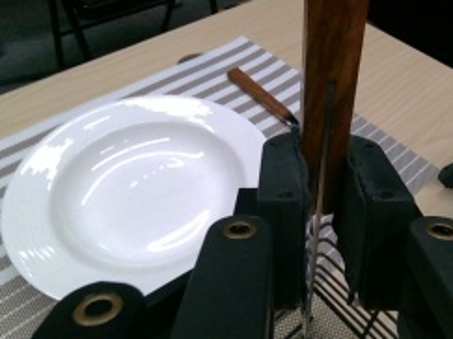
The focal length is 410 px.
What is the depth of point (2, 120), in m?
0.403
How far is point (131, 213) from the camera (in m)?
0.329
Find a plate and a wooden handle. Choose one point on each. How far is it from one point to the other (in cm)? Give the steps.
Plate: pixel (127, 181), depth: about 35.0 cm
Wooden handle: pixel (239, 79), depth: about 45.5 cm
Difference across the image: about 13.6 cm
Depth difference = 45.5 - 35.0 = 10.5 cm
Straight-line distance = sqrt(difference across the image^2 + depth difference^2) = sqrt(13.6^2 + 10.5^2) = 17.2 cm
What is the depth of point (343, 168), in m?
0.095
